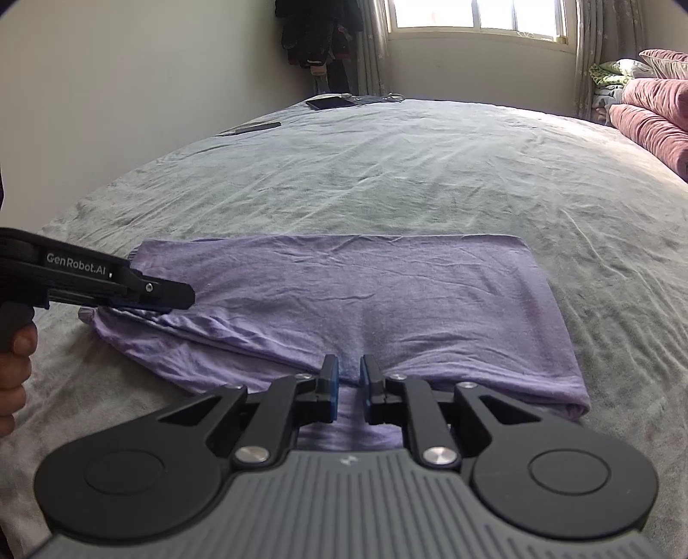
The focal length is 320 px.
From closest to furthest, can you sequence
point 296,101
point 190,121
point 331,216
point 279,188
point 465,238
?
1. point 465,238
2. point 331,216
3. point 279,188
4. point 190,121
5. point 296,101

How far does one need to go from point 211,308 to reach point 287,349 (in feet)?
0.246

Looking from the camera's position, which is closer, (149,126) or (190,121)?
(149,126)

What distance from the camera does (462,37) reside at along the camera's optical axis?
1711 millimetres

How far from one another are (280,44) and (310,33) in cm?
26.6

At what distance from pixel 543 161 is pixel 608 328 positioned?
423 millimetres

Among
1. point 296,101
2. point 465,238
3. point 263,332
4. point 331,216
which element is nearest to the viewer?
point 263,332

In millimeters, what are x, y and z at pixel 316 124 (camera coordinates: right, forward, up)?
(-90, 878, 489)

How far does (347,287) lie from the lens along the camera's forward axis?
0.224 meters

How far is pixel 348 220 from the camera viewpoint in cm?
31.4

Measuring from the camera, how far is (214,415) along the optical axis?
0.069 metres

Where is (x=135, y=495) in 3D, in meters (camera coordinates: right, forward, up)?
(-0.037, 0.038, -0.037)

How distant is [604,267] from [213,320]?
326 mm

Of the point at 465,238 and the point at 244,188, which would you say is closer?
the point at 465,238

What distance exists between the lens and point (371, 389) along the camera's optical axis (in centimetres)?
10.1

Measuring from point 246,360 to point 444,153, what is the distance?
0.465m

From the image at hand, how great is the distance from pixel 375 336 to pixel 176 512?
15.6 centimetres

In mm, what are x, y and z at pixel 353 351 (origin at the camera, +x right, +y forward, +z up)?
(4, 179, -37)

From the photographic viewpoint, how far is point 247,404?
8.4 cm

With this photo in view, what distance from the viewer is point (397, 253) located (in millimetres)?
248

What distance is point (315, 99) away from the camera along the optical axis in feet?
4.449

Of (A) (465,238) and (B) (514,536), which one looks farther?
(A) (465,238)

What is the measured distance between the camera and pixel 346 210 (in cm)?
33.4
